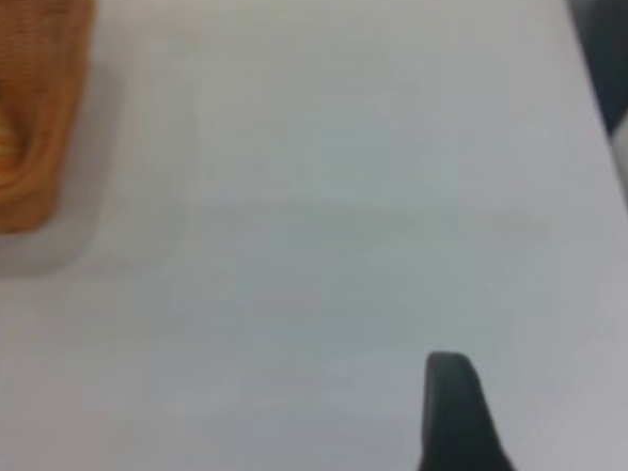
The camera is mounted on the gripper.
- Camera distance of the basket, in inches? Reply in plain English. (Use "null" if it's out of view.)
- 16.6 in, roughly.
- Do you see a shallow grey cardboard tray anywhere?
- no
- How far is pixel <50, 388> from pixel <24, 210>, in inches? Reply in plain English.
- It's about 4.5 in.
